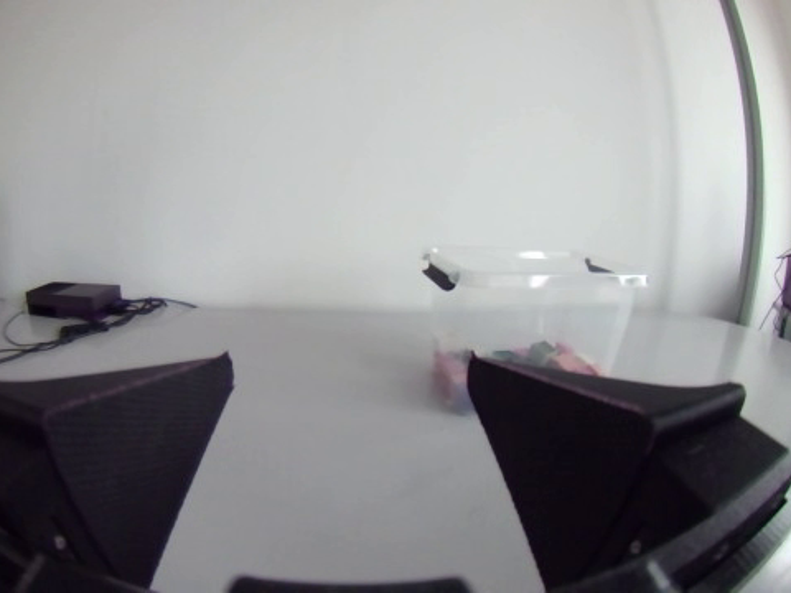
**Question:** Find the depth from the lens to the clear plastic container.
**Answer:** roughly 0.369 metres

